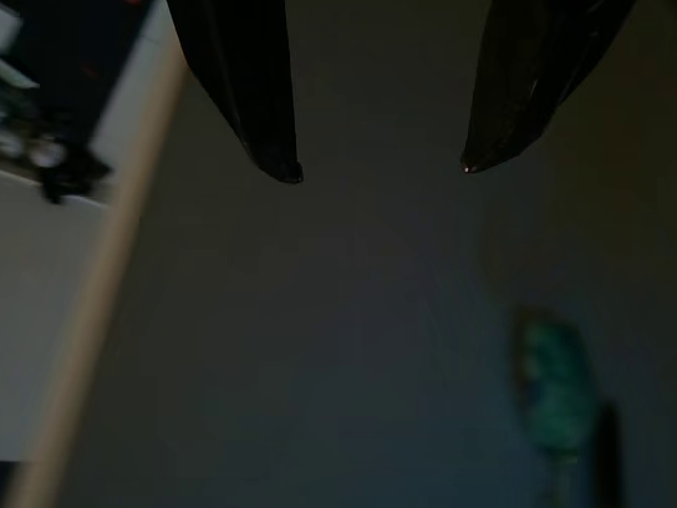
The point at (86, 381) sits 208 mm from the camera.
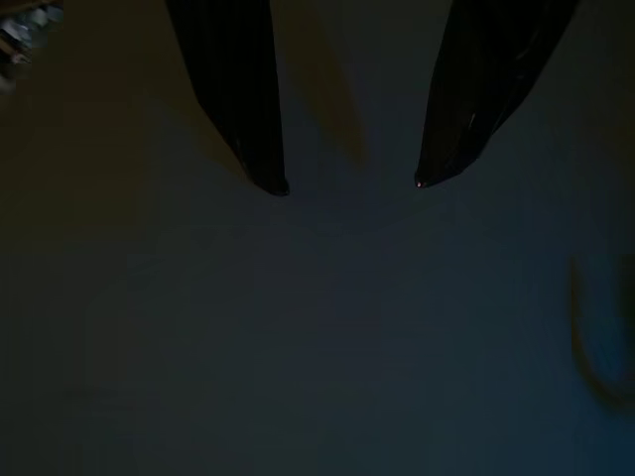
The point at (457, 165) sits 93 mm from the camera.
